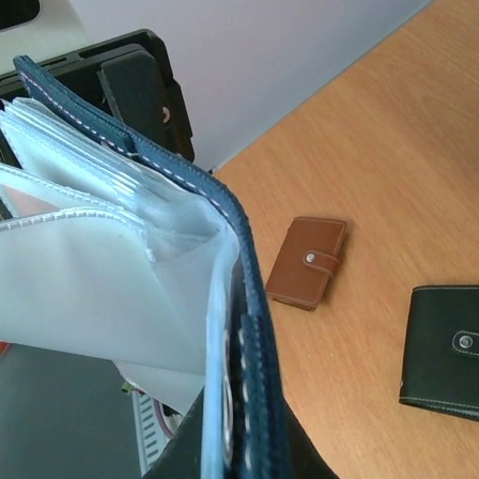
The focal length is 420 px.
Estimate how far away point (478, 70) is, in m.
0.475
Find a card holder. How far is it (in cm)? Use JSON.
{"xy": [457, 350], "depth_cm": 33.9}
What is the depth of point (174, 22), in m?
0.563
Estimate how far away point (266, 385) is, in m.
0.066
